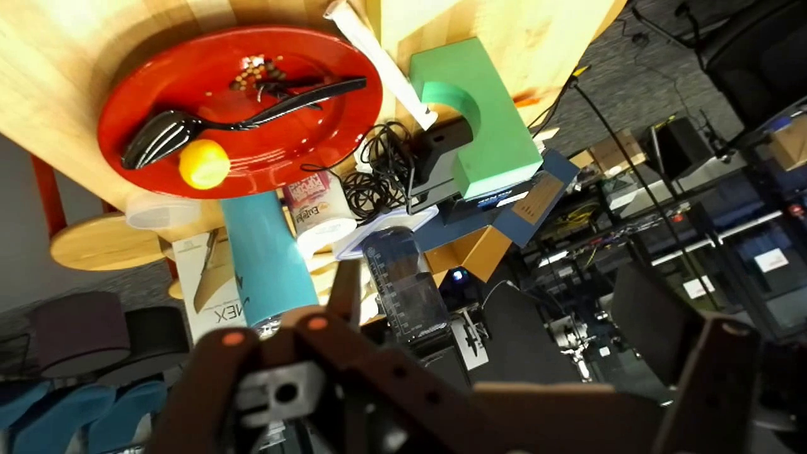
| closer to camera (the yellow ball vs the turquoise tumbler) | The yellow ball |
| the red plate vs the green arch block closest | The red plate |
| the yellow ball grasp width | 5 cm |
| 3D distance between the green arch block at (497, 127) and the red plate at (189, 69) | 27 cm |
